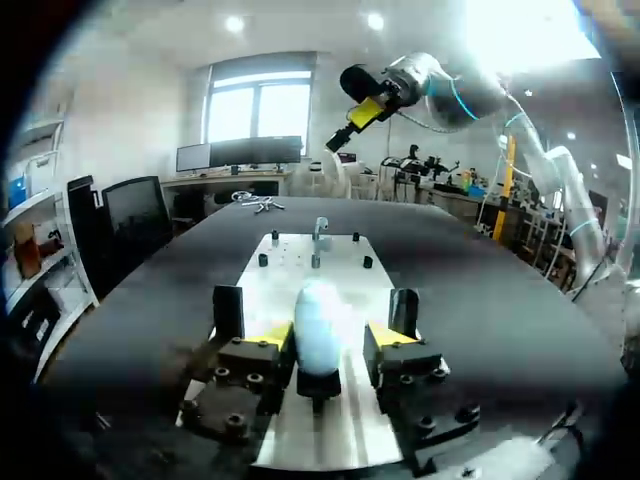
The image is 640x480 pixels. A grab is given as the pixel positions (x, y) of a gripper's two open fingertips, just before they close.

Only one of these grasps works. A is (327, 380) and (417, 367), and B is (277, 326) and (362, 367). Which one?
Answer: B

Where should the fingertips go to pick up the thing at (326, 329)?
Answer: [[273, 351], [364, 355]]

